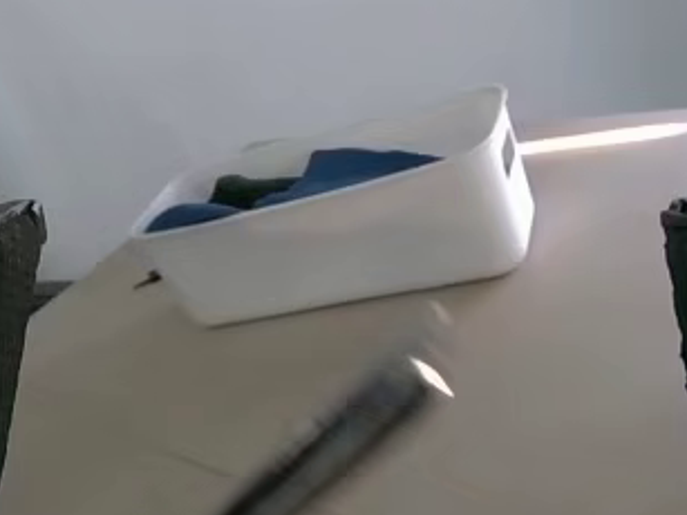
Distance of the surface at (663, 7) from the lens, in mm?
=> approximately 833 mm
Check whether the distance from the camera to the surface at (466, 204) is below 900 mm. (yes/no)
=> yes
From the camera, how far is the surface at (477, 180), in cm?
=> approximately 51.6 cm
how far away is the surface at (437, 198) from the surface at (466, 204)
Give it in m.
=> approximately 0.017 m
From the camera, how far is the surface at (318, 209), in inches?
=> approximately 21.5 in
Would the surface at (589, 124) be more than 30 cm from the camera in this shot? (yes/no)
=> yes
